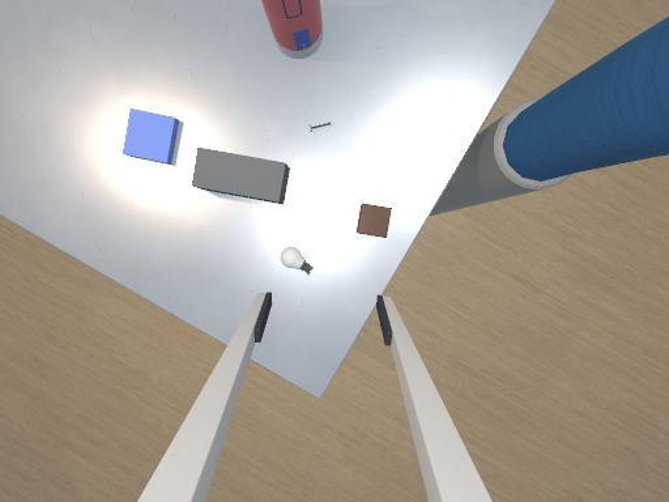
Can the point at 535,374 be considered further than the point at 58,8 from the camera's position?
Yes

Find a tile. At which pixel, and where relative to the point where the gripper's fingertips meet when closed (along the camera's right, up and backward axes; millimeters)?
(150, 136), offset (-190, 137, -226)

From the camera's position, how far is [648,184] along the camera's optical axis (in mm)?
1041

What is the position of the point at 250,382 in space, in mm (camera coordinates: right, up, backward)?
(-290, -452, -1103)

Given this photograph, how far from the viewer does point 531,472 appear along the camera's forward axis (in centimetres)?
109.3

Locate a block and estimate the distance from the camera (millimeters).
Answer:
(241, 175), 320 millimeters

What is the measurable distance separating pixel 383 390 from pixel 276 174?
976 mm

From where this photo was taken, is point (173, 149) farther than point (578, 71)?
No

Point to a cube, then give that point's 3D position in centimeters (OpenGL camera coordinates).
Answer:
(374,220), at (3.9, 3.0, -31.6)

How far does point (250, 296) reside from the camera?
1.156ft

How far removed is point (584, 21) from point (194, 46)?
1.28 metres

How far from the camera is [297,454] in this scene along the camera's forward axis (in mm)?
1111

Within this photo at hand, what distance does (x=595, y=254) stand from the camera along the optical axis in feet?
3.46

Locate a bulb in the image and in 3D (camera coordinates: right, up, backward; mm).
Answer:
(294, 260), at (-41, -10, -329)

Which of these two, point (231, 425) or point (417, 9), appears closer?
point (417, 9)

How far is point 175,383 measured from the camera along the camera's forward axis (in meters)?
1.11

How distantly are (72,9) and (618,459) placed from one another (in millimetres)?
1736

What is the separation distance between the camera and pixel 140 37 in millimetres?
343

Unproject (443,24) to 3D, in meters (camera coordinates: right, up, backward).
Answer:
(0.114, 0.237, -0.335)

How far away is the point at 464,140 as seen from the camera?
0.34 m

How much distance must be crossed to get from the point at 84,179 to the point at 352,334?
0.34 meters
